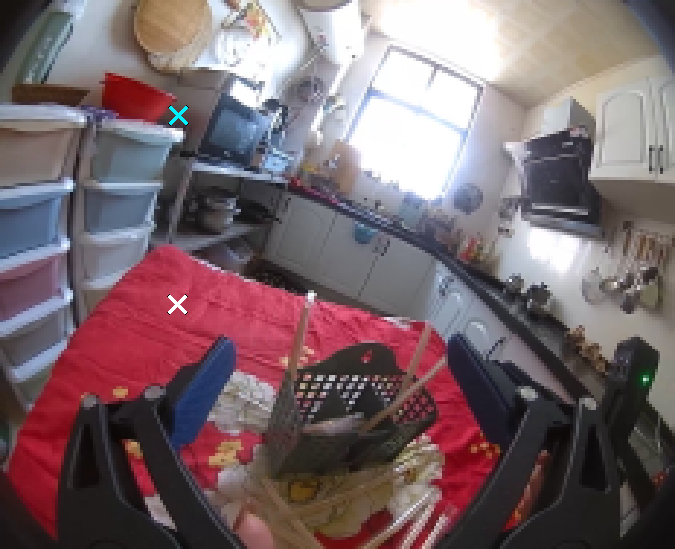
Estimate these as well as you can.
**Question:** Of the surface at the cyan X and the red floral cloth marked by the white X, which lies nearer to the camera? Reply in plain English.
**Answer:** I'd say the red floral cloth marked by the white X.

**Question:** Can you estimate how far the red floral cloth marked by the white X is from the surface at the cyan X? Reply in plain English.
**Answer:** Approximately 81 cm.

